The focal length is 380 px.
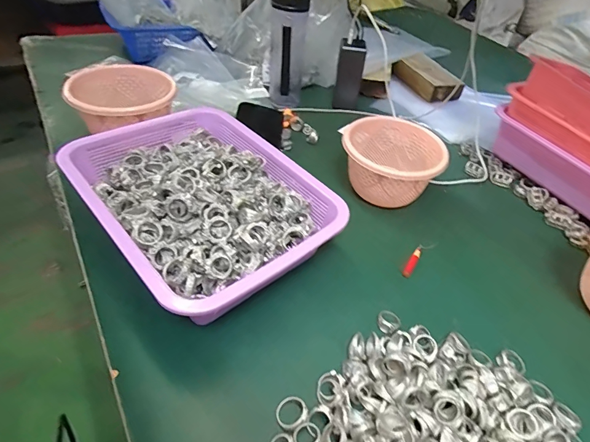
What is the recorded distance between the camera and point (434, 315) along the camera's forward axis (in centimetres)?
44.0

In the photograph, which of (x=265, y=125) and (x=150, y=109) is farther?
(x=265, y=125)

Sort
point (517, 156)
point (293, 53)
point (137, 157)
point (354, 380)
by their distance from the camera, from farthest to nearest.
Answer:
point (293, 53)
point (517, 156)
point (137, 157)
point (354, 380)

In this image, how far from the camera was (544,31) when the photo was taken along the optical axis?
167.2 cm

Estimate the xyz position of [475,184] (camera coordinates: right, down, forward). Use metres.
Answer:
(0.310, -0.063, 0.623)

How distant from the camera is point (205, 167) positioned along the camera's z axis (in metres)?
0.469

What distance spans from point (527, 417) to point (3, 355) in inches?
49.09

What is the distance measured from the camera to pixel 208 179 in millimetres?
464

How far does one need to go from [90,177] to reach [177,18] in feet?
1.832

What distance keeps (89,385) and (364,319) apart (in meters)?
0.797

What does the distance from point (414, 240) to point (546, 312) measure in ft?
0.601

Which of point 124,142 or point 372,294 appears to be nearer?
point 372,294

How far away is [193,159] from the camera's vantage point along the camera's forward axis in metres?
0.478

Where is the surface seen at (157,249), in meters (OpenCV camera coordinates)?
(-0.137, 0.028, 0.397)

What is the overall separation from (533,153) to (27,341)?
131.6 centimetres

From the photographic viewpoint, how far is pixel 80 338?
1.122 m

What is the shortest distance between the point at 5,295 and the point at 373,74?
4.189 ft

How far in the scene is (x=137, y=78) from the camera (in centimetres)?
63.6

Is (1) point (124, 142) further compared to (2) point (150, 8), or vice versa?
(2) point (150, 8)

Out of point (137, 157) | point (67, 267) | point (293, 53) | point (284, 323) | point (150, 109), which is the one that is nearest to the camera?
point (284, 323)

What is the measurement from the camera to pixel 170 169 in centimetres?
49.5

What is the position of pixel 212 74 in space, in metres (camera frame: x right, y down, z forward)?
(-0.168, -0.305, 0.786)

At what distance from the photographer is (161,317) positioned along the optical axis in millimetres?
395
